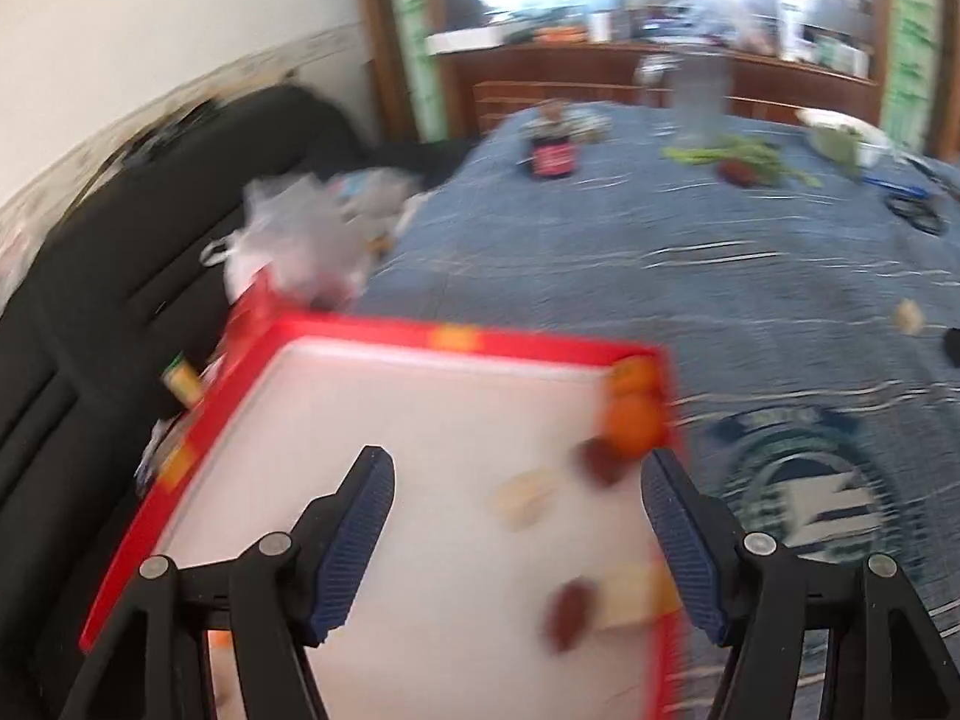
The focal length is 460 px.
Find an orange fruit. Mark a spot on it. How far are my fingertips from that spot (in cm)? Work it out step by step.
Where the fingertips would meet: at (516, 453), depth ≈ 13.1 cm
Orange fruit: at (634, 426), depth ≈ 21.4 cm
Forward = object depth − fingertip depth = 21.4 − 13.1 = 8.3 cm
Right of the fingertips ≈ 5.7 cm
Down from the fingertips ≈ 1.0 cm
Distance = √(forward² + right² + down²) = √(8.3² + 5.7² + 1.0²) = 10.1 cm
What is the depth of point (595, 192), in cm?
46.2
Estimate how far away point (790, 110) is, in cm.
84.9
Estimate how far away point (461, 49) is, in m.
1.07
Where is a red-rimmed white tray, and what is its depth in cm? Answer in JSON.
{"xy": [442, 685], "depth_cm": 14.2}
